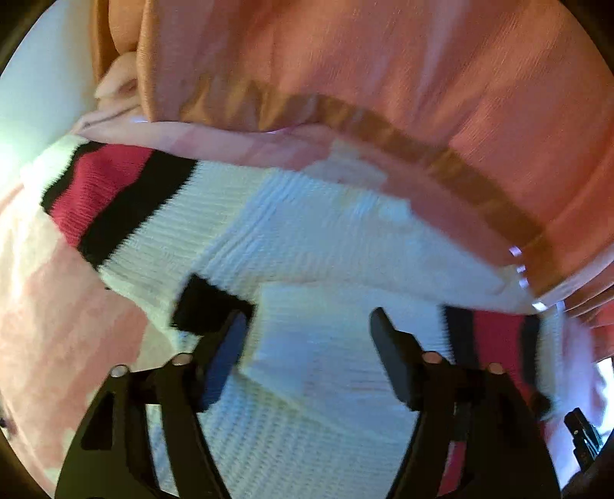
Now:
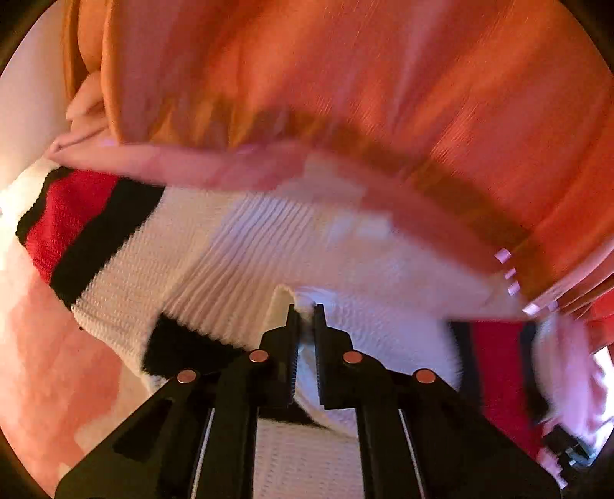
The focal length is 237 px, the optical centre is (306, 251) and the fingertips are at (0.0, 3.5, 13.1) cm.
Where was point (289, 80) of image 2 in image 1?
[320, 66]
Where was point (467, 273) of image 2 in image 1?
[480, 263]
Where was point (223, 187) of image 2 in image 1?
[254, 164]
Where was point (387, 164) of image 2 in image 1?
[409, 152]
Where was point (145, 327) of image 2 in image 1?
[176, 285]
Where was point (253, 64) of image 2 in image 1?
[286, 50]
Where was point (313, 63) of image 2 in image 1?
[343, 53]
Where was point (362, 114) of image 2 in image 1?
[387, 103]
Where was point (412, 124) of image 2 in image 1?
[434, 116]
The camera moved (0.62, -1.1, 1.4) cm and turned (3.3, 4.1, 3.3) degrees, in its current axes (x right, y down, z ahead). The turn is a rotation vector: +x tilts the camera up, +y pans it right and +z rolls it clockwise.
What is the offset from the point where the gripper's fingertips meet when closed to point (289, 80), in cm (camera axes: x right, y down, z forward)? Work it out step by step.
In image 1: (320, 66)
Lens distortion: too large to triangulate
Estimated depth ≈ 17.5 cm
Right of the camera ≈ -1.5 cm
Down from the camera ≈ -15.6 cm
Offset = (right, down, depth) - fingertips = (-1.5, -15.6, 17.5) - (0.0, 3.5, 13.1) = (-1.5, -19.1, 4.4) cm
Would the fingertips close on that exact spot? no
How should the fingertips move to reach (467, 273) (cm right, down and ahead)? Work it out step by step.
In image 1: (480, 263)
Lens distortion: too large to triangulate
Estimated depth ≈ 24.1 cm
Right of the camera ≈ 19.7 cm
Down from the camera ≈ 2.7 cm
Offset = (right, down, depth) - fingertips = (19.7, 2.7, 24.1) - (0.0, 3.5, 13.1) = (19.7, -0.8, 11.0) cm
Would the fingertips close on that exact spot? no
